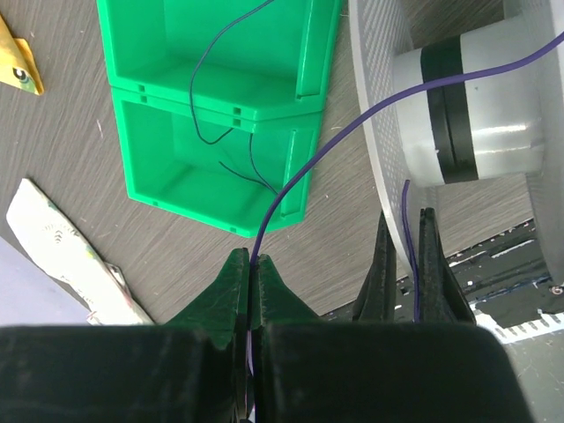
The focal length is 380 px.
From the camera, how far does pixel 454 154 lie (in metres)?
0.200

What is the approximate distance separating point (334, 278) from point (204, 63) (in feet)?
0.934

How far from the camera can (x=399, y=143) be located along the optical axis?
0.196m

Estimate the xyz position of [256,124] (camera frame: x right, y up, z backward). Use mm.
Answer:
(-21, 67, -297)

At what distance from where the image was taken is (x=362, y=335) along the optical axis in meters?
0.035

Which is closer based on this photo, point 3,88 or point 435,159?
point 435,159

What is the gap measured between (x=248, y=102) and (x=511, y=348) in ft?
1.284

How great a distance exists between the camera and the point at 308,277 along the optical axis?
1.584ft

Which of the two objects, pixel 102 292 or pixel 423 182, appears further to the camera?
pixel 102 292

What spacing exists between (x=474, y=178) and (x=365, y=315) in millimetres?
102

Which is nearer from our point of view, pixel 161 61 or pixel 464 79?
pixel 464 79

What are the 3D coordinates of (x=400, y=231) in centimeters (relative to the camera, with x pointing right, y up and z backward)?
(5.1, -0.9, -16.8)

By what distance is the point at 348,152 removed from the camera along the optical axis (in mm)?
372

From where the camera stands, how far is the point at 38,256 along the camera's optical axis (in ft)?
2.034

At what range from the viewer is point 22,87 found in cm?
45.5

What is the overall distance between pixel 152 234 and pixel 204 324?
1.628ft

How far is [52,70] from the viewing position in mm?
440

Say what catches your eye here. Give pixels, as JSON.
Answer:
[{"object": "thin purple-black cable", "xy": [314, 159]}]
